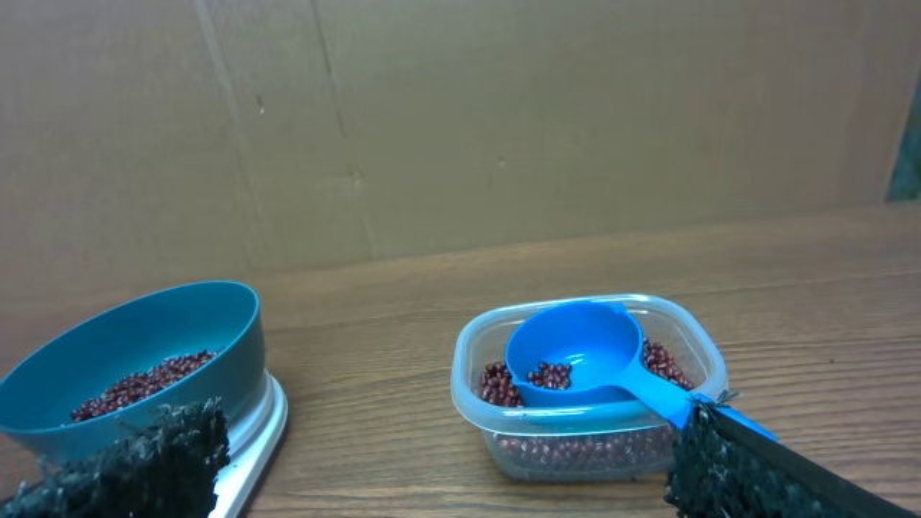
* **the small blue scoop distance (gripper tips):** 26 cm.
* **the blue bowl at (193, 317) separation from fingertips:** 38 cm.
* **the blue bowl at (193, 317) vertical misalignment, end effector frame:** 14 cm down.
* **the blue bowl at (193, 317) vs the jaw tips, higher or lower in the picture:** Higher.
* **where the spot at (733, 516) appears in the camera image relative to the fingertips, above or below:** Below.
